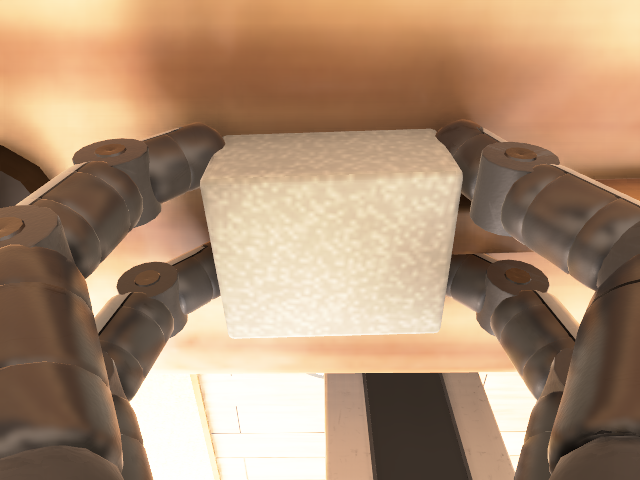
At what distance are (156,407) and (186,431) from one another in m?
0.142

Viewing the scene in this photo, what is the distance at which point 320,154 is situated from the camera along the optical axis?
4.45 inches

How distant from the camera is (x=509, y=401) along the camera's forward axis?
143.9cm

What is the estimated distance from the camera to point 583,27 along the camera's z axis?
114mm

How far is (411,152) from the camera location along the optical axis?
0.112 metres

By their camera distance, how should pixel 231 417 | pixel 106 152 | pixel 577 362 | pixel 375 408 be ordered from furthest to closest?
pixel 231 417, pixel 375 408, pixel 106 152, pixel 577 362

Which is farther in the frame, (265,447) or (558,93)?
(265,447)

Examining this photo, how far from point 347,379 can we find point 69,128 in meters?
0.742

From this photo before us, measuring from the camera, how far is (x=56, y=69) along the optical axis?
4.67 inches

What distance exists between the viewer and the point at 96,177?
0.093 meters

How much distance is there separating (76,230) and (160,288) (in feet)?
0.134

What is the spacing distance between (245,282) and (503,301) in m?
0.067

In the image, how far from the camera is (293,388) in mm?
1399

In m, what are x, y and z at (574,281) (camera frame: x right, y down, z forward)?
(0.087, 0.014, 0.158)

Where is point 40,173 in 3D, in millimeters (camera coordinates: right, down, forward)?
(-80, -19, 133)

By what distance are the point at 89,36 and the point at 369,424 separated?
0.718 meters

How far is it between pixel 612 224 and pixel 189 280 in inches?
3.95

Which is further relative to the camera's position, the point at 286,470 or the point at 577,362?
the point at 286,470

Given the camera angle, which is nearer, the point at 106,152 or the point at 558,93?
the point at 106,152

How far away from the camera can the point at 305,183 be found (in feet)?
0.340

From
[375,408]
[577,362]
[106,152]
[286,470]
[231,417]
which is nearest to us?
[577,362]

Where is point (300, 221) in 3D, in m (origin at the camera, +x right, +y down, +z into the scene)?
(-0.005, -0.004, 0.109)

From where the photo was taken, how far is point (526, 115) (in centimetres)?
12.6
